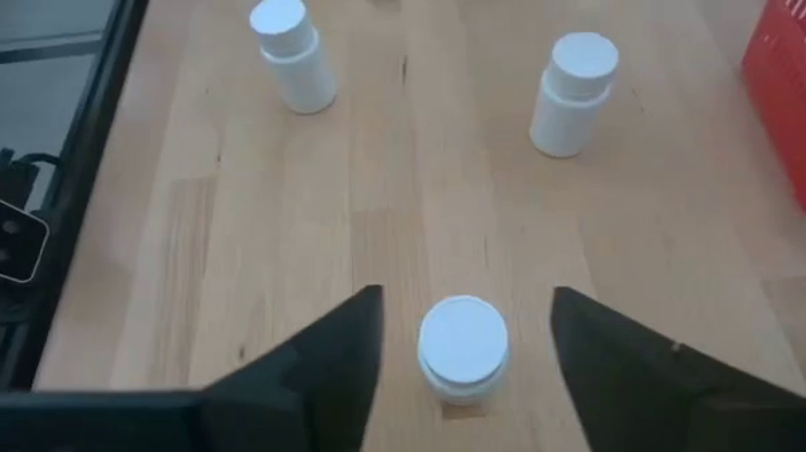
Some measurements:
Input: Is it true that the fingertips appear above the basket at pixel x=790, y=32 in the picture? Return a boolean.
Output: False
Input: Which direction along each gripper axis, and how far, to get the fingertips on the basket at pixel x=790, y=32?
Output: 0.214 m right, then 0.083 m up, then 0.198 m forward
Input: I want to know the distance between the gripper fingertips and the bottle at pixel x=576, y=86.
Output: Around 0.178 m
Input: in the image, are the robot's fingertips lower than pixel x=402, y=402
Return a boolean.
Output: False
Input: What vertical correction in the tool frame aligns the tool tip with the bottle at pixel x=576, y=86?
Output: 0.052 m up
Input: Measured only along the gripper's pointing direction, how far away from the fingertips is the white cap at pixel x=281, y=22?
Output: Around 0.202 m
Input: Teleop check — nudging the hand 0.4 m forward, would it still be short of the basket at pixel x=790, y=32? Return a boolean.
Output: False
